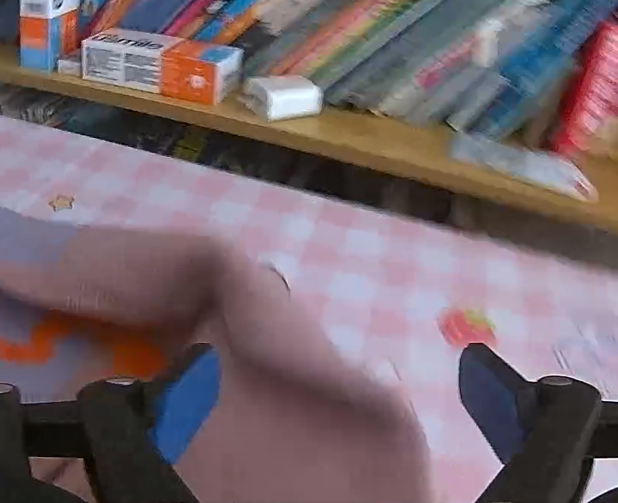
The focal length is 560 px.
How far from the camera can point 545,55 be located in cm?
43.1

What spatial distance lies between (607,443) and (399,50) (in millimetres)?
438

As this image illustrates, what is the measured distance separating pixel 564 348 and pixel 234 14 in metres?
0.397

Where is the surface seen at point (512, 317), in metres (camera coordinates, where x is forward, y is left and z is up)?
(0.363, -0.137, -0.046)

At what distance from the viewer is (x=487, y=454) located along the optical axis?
10.69 inches

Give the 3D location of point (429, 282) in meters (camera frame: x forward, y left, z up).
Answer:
(0.386, -0.083, -0.022)

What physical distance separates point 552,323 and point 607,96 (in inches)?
8.84

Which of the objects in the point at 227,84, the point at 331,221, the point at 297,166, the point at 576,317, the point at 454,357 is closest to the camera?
the point at 454,357

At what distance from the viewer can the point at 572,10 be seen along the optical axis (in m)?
0.405

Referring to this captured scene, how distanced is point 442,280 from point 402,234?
56 millimetres

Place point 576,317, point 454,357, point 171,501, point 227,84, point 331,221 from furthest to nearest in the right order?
point 227,84
point 331,221
point 576,317
point 454,357
point 171,501

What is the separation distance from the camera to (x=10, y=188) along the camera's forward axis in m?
0.407

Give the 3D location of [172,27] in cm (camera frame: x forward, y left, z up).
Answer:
(50.6, 13.5, 21.5)

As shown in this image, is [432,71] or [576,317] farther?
[432,71]

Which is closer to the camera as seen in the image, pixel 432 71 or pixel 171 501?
pixel 171 501

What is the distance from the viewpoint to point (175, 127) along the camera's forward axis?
0.605 meters

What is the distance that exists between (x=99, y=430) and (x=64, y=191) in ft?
1.251

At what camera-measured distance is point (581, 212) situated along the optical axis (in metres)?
0.419

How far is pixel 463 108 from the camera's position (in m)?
0.485

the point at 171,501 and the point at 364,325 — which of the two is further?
the point at 364,325

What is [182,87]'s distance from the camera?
47.8 centimetres

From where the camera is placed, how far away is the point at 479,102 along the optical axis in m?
0.476

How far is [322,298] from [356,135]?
0.580 ft
